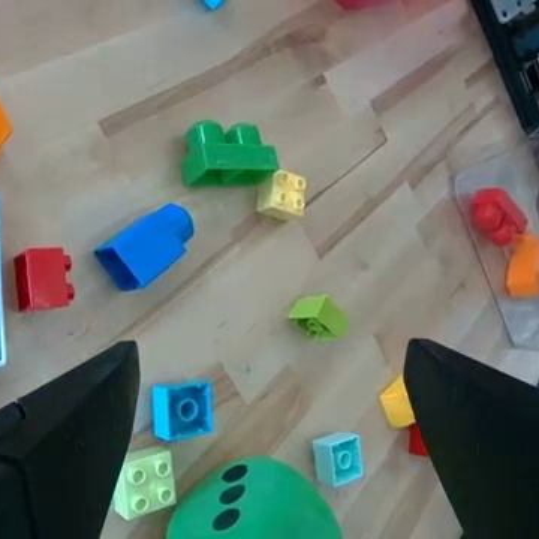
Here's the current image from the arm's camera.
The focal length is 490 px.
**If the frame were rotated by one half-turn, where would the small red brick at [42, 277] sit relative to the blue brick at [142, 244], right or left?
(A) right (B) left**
A

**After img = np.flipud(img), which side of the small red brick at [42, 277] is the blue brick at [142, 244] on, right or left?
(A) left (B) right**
B

